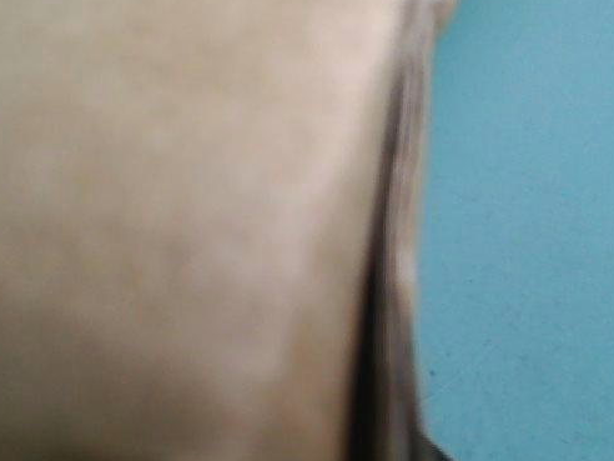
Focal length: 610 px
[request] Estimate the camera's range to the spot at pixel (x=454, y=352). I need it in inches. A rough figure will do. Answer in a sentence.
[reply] Seen from the camera, the spot at pixel (x=454, y=352) lies at a depth of 9 inches.
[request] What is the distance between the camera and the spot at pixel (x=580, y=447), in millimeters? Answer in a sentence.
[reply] The spot at pixel (x=580, y=447) appears at a camera distance of 206 millimeters.
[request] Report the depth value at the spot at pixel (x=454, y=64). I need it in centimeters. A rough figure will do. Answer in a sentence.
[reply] In this image, the depth of the spot at pixel (x=454, y=64) is roughly 27 centimeters.
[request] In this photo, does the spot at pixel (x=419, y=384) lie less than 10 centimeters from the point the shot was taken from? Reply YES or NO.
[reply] NO.
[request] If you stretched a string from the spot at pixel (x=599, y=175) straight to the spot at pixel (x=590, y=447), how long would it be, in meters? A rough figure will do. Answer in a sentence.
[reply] The spot at pixel (x=599, y=175) and the spot at pixel (x=590, y=447) sit about 0.11 meters from each other.
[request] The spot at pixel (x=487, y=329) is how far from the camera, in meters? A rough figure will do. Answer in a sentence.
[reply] The distance between the lens and the spot at pixel (x=487, y=329) is 0.22 meters.
